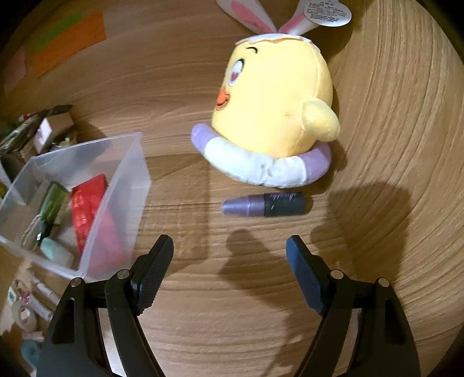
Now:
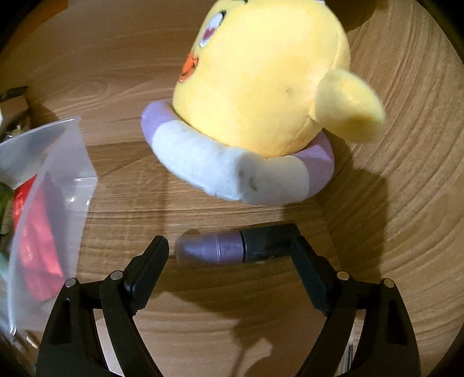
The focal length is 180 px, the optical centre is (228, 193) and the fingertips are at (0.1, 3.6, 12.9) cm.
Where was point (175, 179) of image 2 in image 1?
[215, 181]
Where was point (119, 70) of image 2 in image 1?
[160, 96]
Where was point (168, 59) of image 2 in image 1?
[200, 87]
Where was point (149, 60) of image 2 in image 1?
[185, 89]
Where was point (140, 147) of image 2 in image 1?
[186, 158]
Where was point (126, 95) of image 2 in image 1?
[168, 117]
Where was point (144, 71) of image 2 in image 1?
[181, 98]
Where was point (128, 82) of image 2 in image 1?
[169, 106]
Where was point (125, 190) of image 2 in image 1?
[175, 189]
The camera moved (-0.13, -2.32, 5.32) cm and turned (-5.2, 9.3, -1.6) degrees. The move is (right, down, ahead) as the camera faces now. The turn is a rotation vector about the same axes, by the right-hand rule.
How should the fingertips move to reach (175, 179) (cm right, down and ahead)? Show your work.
In image 1: (215, 181)
Lens distortion: small
Corrected for the turn = (215, 181) rotated by (5.2, -9.3, 1.6) degrees = (185, 163)
Disparity in y = 163 - 179 = -16 px
Pixels from centre = 163 - 193 = -30 px
Depth = (focal length * move down - pixels from centre * move ahead) / disparity = (180 * (-2.32) - (-30) * 5.32) / (-16) = (-417.6 - (-159.6)) / (-16) = -258 / (-16) = 16.1 cm
Right of the camera ≈ -4.9 cm
Down from the camera ≈ -1.2 cm
From the fingertips = (right, down, depth) - fingertips = (-4.9, -1.2, 16.1) - (0.1, 3.6, 12.9) = (-5.0, -4.8, 3.2) cm
Between the fingers? no
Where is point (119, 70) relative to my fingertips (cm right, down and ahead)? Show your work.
In image 1: (160, 96)
Lens distortion: too large to triangulate
Estimated depth ≈ 15.9 cm
Right of the camera ≈ -14.0 cm
Down from the camera ≈ -15.9 cm
From the fingertips = (right, down, depth) - fingertips = (-14.0, -15.9, 15.9) - (0.1, 3.6, 12.9) = (-14.1, -19.5, 3.0) cm
Between the fingers? no
